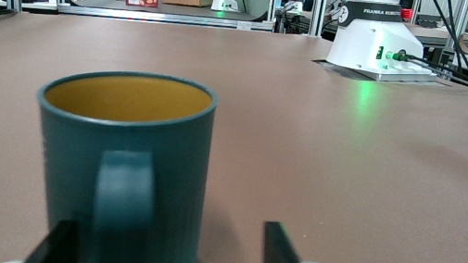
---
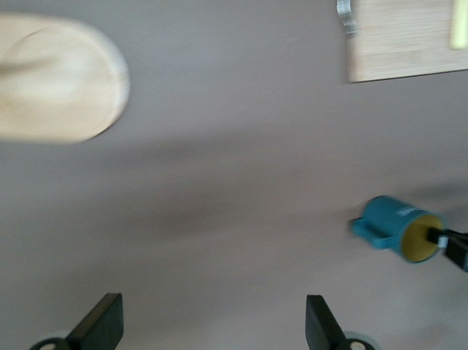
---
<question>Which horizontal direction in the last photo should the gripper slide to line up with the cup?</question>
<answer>Right</answer>
